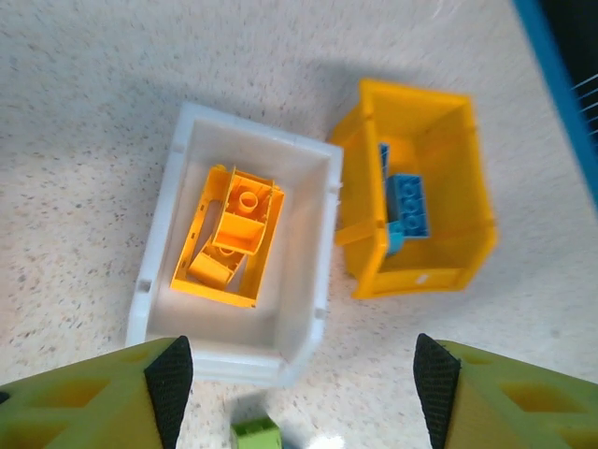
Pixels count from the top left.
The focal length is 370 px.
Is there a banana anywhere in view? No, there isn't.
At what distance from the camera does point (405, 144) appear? 0.396 meters
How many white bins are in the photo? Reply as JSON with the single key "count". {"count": 1}
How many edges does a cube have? A cube has twelve edges.
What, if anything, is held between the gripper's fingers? Nothing
